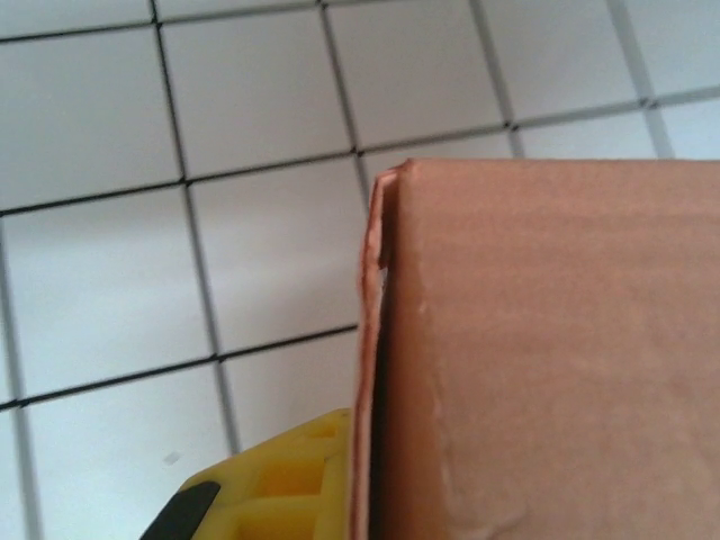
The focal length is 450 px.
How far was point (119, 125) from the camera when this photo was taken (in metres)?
0.25

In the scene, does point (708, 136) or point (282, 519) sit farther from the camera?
point (708, 136)

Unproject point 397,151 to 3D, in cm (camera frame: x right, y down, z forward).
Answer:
(2.4, -7.3, 26.7)

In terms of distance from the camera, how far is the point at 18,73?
0.25 metres

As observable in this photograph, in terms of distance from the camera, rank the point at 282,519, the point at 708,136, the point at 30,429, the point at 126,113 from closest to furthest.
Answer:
the point at 282,519 < the point at 30,429 < the point at 126,113 < the point at 708,136

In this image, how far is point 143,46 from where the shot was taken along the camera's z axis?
259mm

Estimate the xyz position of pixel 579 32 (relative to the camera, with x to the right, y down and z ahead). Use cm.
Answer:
(14.9, -16.1, 29.5)

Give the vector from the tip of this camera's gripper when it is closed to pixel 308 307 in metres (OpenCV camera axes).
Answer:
(-0.029, -0.015, 0.154)

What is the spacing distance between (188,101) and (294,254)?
4.30 inches

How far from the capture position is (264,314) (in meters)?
0.24

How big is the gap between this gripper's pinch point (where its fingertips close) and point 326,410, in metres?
0.15

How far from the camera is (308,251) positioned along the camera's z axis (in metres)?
0.25

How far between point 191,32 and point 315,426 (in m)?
0.27

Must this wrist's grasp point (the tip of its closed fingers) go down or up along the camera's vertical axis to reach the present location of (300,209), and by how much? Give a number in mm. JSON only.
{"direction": "up", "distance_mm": 70}

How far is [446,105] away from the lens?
0.28 meters

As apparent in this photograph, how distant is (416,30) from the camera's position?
0.28m

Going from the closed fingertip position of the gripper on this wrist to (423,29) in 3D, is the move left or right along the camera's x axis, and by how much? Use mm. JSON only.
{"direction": "right", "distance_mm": 40}

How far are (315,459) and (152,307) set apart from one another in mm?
197

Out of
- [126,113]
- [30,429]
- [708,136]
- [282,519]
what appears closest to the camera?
[282,519]

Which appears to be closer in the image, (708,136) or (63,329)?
(63,329)

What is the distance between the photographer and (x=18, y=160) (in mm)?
241

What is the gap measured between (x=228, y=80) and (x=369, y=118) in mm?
86

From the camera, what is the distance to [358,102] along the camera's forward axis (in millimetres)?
269

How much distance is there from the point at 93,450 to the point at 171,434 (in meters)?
0.04

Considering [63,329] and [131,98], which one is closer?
[63,329]

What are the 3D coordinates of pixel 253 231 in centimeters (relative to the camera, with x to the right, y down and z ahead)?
(-5.9, -2.3, 25.0)

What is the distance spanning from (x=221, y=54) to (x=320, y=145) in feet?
0.27
